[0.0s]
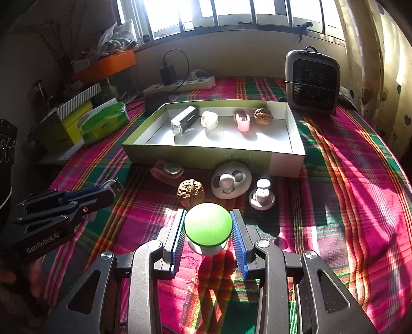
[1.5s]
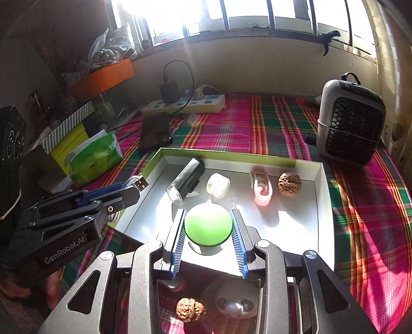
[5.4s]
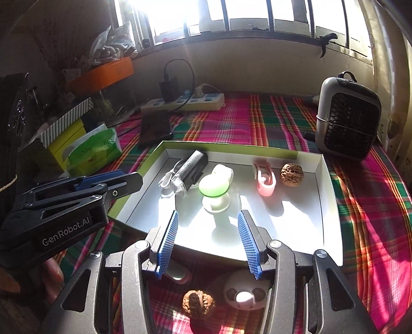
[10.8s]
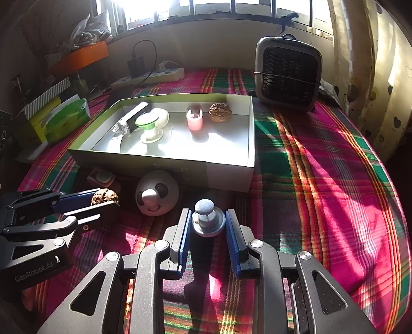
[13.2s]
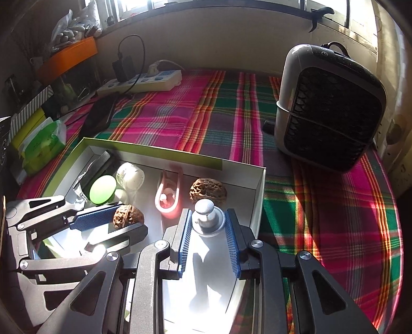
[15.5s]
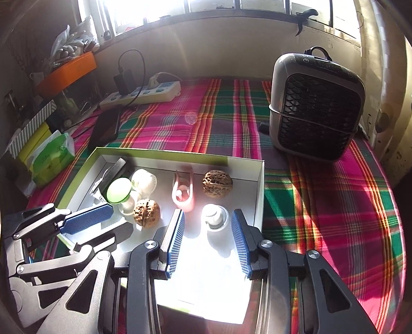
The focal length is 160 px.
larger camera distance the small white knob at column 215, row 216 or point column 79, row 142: Point column 79, row 142
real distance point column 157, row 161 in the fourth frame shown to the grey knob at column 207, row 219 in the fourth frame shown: 7.0 centimeters
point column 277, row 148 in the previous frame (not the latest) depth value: 19.0 centimeters
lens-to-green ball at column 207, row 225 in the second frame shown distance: 10.4 centimeters
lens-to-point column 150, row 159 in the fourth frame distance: 14.0 centimeters
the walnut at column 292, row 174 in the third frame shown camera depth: 17.7 centimeters
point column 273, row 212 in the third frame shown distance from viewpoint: 16.9 centimeters
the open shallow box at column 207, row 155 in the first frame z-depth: 18.3 centimeters
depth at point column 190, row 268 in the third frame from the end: 10.5 centimeters
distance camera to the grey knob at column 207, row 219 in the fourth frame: 10.3 centimeters
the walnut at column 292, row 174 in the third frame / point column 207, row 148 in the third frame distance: 12.4 centimeters
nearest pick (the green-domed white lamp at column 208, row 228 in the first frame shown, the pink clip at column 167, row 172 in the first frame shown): The green-domed white lamp
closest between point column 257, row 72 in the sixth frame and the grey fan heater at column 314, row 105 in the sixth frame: The grey fan heater at column 314, row 105 in the sixth frame
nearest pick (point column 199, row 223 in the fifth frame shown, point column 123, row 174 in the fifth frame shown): Point column 199, row 223 in the fifth frame shown
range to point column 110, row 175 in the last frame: 17.9 centimeters
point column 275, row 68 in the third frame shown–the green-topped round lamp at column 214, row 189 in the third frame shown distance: 46.4 centimeters
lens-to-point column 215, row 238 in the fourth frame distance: 12.2 centimeters
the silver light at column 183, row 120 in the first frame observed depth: 26.2 centimeters
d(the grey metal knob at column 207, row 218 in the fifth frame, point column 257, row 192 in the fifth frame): 6.0 centimeters
